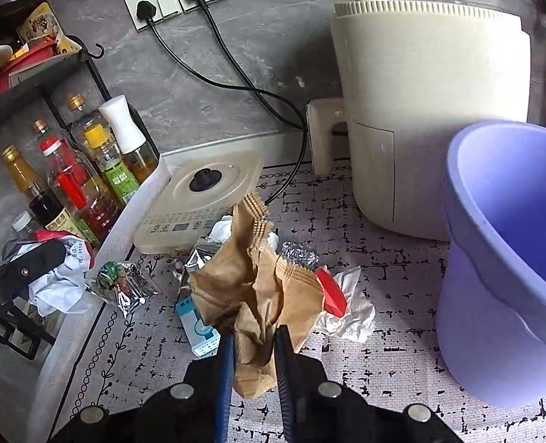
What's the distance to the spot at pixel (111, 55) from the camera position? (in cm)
Looks like 42.5 centimetres.
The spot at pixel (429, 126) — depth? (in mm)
225 millimetres.
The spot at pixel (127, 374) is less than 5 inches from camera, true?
no
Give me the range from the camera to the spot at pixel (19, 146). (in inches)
Approximately 16.5 inches.
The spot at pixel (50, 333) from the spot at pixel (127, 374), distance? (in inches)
roughly 6.2 inches
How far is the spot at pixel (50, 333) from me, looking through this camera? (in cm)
Close to 31.2 centimetres.
